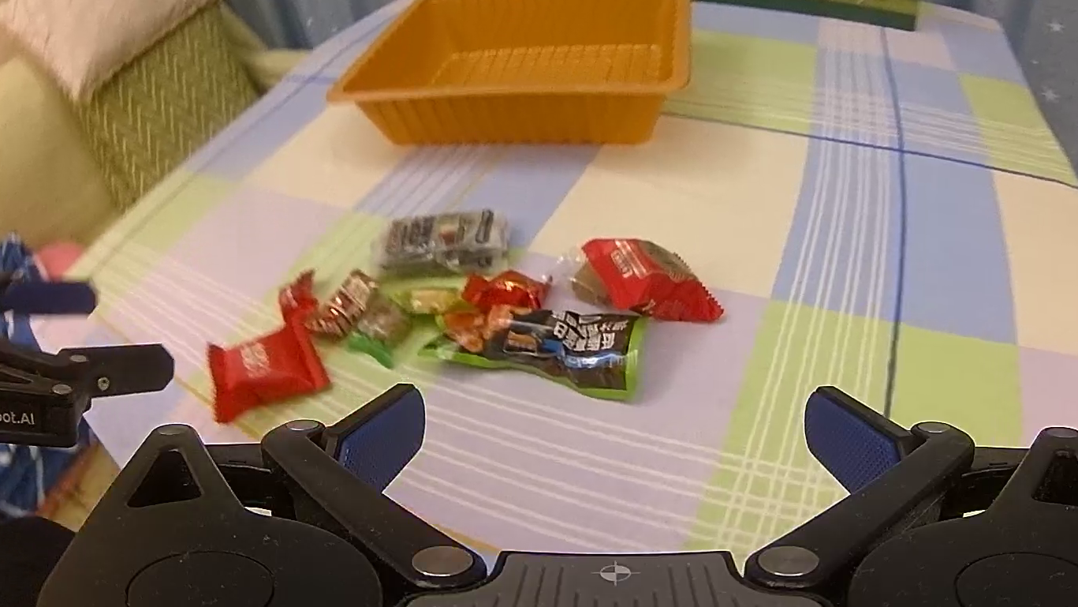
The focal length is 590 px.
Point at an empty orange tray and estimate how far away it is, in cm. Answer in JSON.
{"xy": [521, 58], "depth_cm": 55.0}
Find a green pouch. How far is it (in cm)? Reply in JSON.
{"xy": [568, 342], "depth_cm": 28.3}
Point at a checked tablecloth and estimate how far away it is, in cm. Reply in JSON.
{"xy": [892, 208], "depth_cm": 36.5}
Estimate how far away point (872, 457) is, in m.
0.097
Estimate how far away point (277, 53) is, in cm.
115.0
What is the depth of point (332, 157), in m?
0.458
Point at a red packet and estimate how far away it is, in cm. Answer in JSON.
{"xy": [647, 279], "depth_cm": 28.0}
